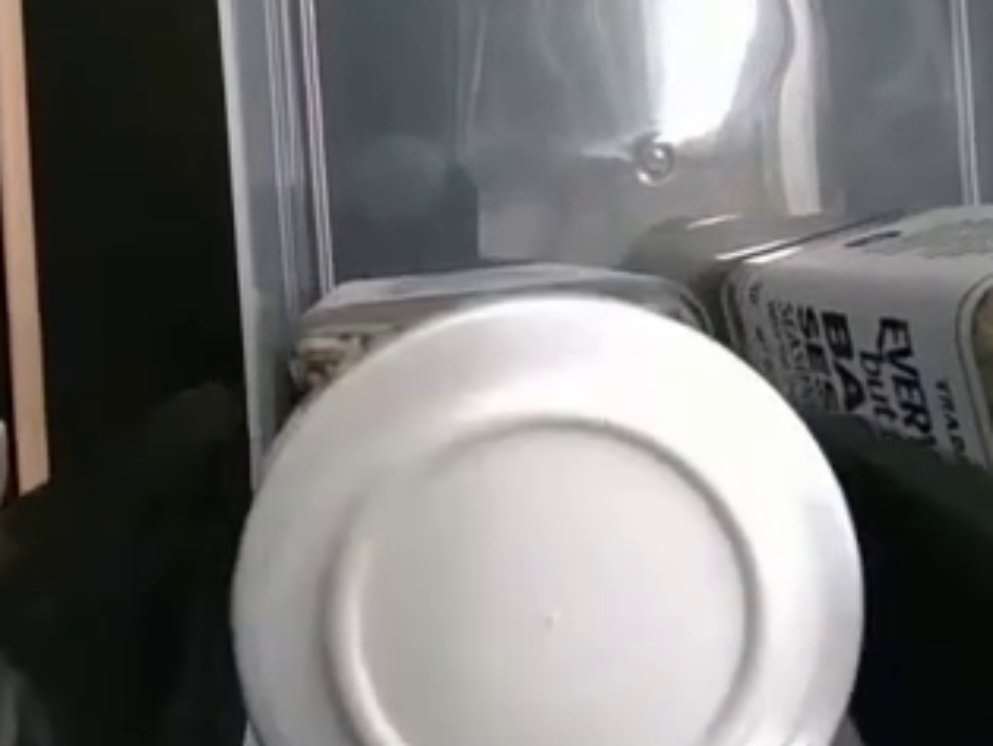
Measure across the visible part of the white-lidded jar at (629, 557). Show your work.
True span ≈ 4.6 cm
Edges: (238, 557), (858, 557)
Apparent span = 858 - 238 = 620 px
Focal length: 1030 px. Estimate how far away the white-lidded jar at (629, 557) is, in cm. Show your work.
Depth = focal length × true span / apparent span = 1030 × 4.6 / 620 = 7.6 cm
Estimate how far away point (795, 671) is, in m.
0.073
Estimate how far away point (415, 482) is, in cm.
7.2
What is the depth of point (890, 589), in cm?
8.7
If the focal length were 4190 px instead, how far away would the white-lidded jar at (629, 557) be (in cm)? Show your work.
Depth = focal length × true span / apparent span = 4190 × 4.6 / 620 = 31.1 cm
